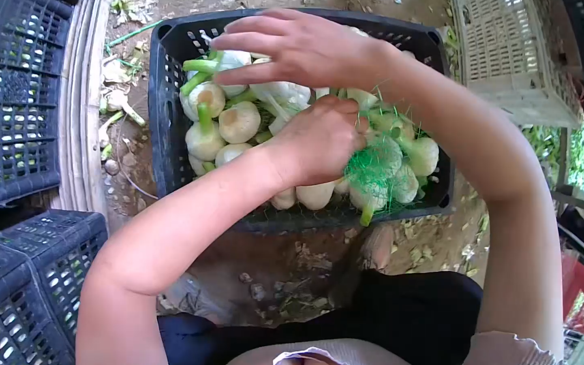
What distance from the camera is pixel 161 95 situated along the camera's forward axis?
0.932 feet

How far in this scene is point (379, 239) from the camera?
21.60 inches

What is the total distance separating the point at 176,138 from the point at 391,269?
1.998 ft

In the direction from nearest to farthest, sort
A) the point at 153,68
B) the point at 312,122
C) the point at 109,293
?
1. the point at 109,293
2. the point at 312,122
3. the point at 153,68

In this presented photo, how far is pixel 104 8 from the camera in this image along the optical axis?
0.329 metres

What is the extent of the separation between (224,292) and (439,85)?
2.037ft

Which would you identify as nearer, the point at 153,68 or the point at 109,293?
the point at 109,293

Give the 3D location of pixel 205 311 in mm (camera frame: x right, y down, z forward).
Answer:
(-188, 289, 484)

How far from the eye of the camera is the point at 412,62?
17.6cm

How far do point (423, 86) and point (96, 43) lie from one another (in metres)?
0.576

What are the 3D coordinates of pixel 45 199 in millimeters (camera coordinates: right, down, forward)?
(-597, 38, 387)

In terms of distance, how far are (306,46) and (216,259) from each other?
0.509 m

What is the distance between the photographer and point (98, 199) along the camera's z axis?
41.6 cm

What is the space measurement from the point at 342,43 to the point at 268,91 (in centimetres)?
10.6

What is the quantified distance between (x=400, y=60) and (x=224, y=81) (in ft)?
0.536

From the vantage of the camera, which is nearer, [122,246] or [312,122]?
[122,246]

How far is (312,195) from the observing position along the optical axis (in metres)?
0.322

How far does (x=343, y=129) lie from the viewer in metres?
0.219

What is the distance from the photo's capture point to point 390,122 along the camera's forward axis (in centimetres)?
32.2

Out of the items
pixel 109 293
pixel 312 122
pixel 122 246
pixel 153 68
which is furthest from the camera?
pixel 153 68

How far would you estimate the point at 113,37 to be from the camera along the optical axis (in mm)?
426

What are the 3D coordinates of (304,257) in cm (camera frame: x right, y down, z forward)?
(3.2, 17.9, 58.0)
